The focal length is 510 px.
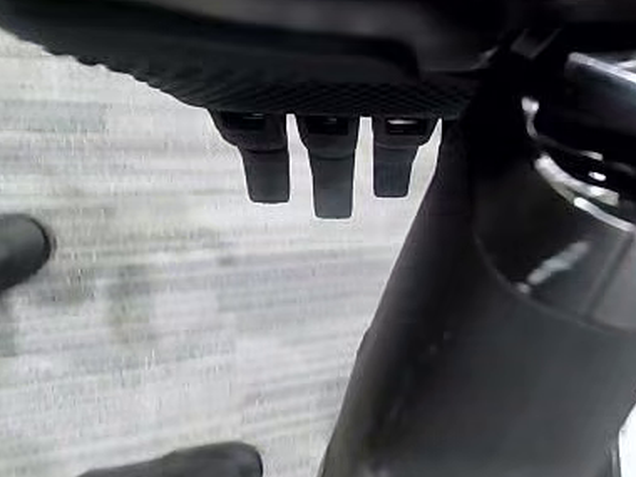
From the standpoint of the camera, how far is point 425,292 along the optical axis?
0.230ft

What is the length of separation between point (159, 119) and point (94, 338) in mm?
245

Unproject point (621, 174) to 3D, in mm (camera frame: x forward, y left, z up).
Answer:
(57, -37, 8)

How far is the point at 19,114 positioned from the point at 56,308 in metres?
0.202

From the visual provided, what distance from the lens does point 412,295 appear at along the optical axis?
7.3 cm

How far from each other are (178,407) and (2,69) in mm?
397

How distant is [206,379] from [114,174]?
24.8cm

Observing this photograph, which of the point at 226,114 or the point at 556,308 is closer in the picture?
the point at 556,308

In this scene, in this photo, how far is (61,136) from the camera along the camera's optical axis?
57.0 cm

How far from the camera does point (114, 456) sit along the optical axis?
58.7 cm

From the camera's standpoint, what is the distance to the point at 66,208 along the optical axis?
572 mm

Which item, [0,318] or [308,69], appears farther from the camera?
[0,318]

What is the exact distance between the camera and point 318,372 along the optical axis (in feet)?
2.126

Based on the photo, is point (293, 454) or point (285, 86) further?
point (293, 454)

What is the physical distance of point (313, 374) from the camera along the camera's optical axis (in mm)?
646

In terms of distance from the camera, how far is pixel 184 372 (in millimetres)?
604

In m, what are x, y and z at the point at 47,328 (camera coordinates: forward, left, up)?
(0.570, 0.271, -0.090)

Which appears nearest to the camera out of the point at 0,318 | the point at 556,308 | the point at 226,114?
the point at 556,308

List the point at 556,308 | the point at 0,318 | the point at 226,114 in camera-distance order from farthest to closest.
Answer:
the point at 0,318, the point at 226,114, the point at 556,308

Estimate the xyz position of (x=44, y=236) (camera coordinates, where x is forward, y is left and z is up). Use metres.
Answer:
(0.564, 0.274, 0.003)

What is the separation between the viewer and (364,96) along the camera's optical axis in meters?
0.079

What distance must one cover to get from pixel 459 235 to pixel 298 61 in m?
0.030

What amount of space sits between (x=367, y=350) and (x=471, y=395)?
23mm
